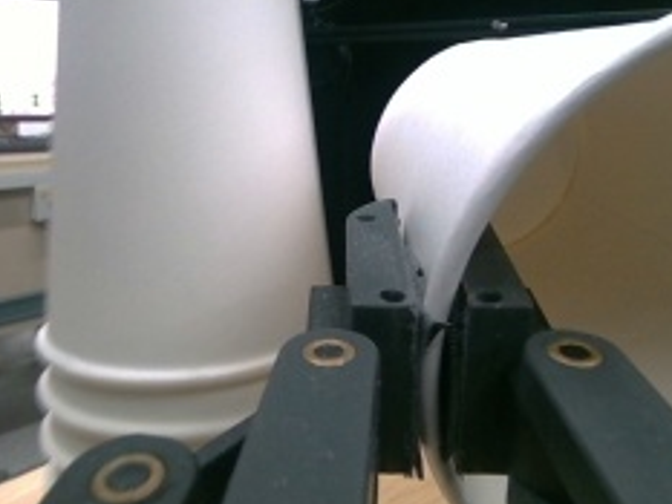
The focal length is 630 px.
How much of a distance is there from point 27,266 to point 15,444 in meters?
0.474

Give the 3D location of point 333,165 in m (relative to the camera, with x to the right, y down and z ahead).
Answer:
(-0.007, -0.227, 1.627)

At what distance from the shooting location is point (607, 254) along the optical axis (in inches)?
7.69

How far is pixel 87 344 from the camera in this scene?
0.156 meters

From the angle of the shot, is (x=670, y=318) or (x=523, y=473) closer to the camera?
(x=523, y=473)

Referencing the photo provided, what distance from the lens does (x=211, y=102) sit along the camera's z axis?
0.495 feet

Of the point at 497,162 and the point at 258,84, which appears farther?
the point at 258,84

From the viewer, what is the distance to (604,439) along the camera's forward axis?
5.9cm

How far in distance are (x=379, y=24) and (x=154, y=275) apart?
4.655 feet

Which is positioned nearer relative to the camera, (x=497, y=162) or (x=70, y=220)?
(x=497, y=162)

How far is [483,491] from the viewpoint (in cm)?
9.5

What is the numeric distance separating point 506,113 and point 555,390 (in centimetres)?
3.7

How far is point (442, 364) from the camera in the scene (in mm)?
85

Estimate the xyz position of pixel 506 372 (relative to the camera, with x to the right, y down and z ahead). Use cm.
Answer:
(2.1, 1.5, 7.9)

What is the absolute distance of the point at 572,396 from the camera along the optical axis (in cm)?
6.5

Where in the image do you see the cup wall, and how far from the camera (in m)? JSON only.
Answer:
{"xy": [659, 220], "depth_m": 0.183}

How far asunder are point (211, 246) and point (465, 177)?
0.277 feet

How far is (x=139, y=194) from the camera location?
149 millimetres
